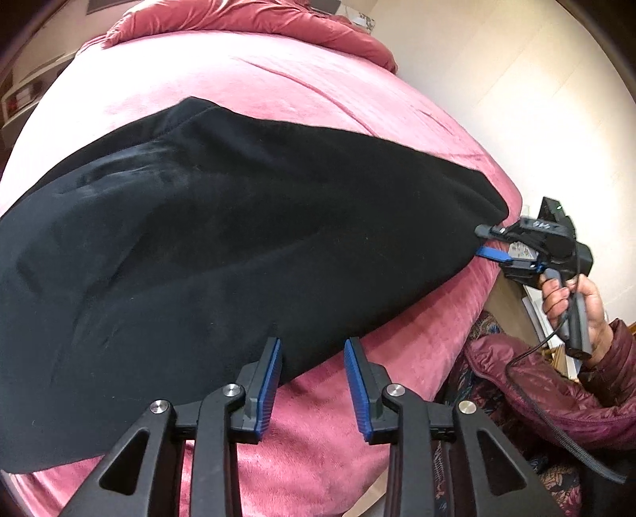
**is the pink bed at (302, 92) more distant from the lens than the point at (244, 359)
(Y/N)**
Y

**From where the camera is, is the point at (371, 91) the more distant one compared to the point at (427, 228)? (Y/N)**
Y

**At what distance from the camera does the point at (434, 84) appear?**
That's 1.388 m.

